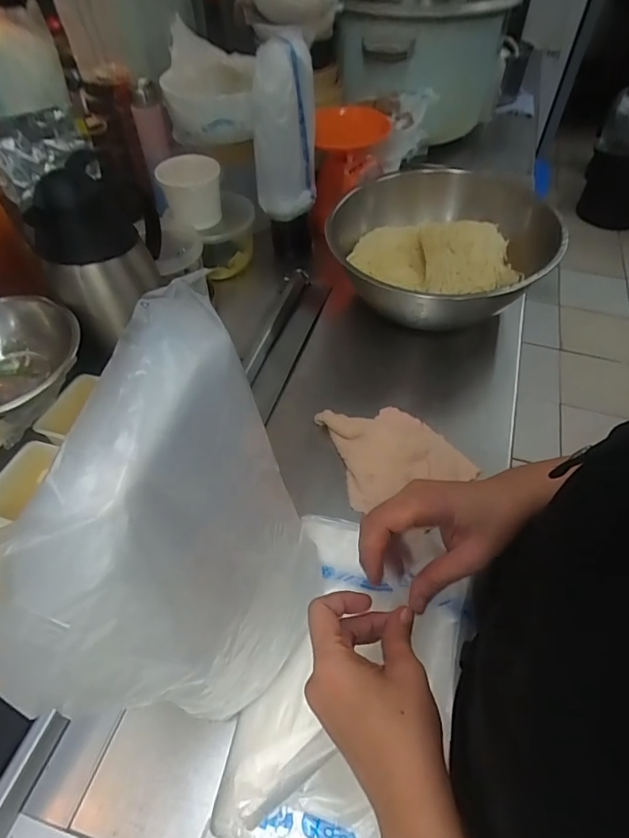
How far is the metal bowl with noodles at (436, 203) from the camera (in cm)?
68.9
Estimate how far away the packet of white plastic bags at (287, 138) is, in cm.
68.8
